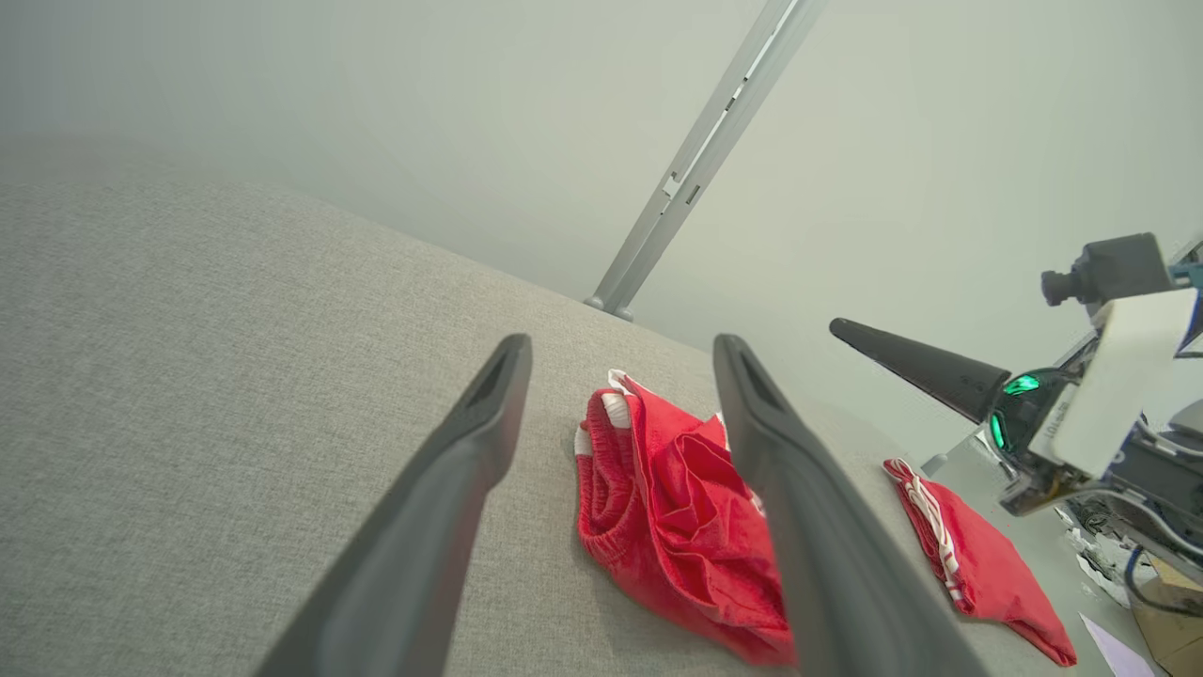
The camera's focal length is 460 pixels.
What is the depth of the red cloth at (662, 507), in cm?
25.8
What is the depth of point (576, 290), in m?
0.836
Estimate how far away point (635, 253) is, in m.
0.810
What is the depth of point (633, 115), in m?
0.678
